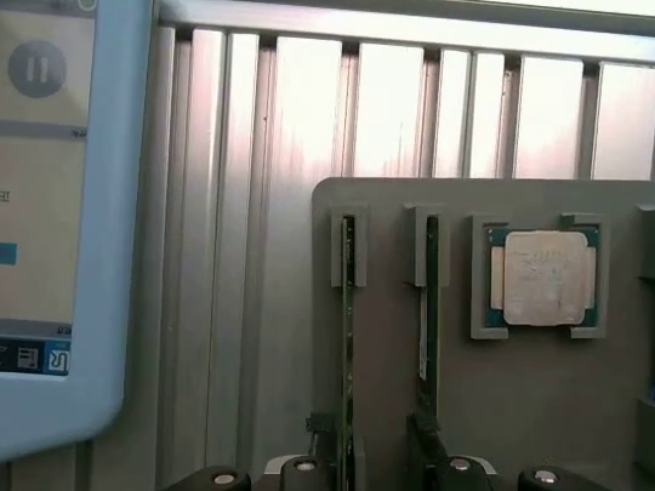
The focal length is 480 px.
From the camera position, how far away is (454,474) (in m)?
0.10

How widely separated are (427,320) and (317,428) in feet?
0.31

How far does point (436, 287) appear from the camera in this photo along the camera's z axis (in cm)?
20.1

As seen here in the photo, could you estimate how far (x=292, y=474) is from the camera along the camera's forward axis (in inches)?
3.88

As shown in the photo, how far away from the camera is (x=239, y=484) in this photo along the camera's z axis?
0.09 m

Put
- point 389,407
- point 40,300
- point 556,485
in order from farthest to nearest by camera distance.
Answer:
point 389,407
point 40,300
point 556,485

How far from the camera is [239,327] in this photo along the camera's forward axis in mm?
235

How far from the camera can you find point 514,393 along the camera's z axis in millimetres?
228

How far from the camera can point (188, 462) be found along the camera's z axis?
0.23 m

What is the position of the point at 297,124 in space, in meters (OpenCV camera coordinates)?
(-0.014, -0.059, 0.235)

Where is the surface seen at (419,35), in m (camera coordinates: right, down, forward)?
(0.045, -0.102, 0.235)

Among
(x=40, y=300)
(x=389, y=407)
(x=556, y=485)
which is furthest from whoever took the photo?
(x=389, y=407)

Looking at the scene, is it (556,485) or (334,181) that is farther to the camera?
(334,181)

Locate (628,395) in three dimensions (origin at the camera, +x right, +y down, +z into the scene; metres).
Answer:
(0.151, 0.075, 0.227)

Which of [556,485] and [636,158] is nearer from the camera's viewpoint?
[556,485]

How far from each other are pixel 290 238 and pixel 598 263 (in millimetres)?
146

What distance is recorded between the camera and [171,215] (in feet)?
0.77

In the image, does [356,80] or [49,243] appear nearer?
[49,243]

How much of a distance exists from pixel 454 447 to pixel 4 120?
24.9cm

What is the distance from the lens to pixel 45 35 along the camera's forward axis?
205 mm

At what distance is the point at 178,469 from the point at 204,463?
0.01 m

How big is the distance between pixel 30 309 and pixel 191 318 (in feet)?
0.22
